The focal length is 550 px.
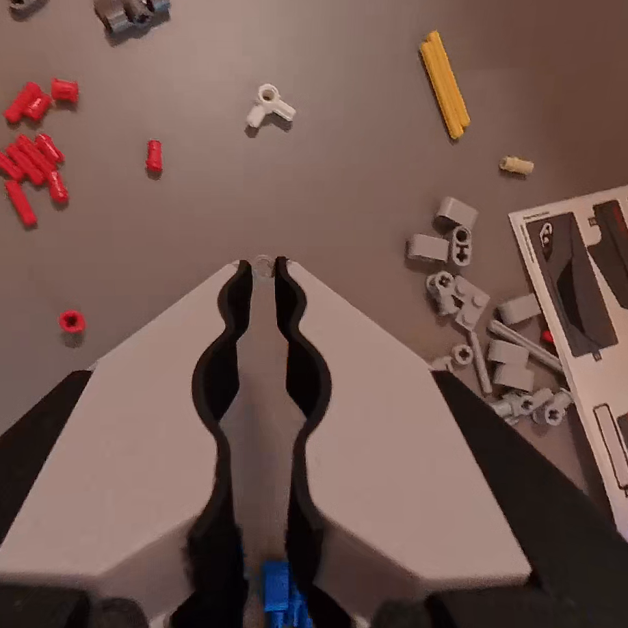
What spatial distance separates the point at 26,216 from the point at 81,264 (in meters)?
0.023

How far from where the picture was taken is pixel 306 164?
0.210m

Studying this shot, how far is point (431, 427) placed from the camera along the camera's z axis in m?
0.085

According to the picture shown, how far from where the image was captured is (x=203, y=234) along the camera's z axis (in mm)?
198

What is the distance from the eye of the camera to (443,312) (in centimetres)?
21.2

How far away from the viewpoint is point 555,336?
226mm

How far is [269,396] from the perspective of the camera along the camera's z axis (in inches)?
7.78

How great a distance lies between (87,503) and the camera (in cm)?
6.8

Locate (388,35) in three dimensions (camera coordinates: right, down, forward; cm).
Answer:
(2.8, -11.1, 22.5)

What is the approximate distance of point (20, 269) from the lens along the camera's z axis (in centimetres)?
18.0

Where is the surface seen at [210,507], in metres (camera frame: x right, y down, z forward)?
(-0.014, 0.025, 0.070)

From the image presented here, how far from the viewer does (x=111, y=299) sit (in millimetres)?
187

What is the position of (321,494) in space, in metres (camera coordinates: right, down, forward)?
(0.001, 0.024, 0.073)
